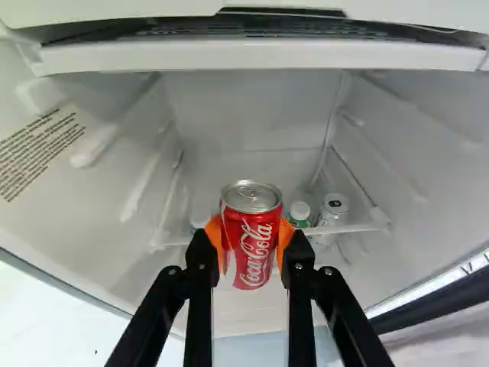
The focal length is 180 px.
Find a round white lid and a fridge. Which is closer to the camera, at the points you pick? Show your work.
Round white lid: at (299, 208), depth ≈ 37.5 cm
Fridge: at (136, 112), depth ≈ 25.9 cm
Compare the depths: 25.9 < 37.5
Closer: fridge
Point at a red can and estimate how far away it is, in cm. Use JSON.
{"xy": [247, 254], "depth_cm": 16.6}
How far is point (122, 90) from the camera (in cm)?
22.7
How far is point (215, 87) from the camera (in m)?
0.378
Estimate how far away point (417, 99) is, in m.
0.241
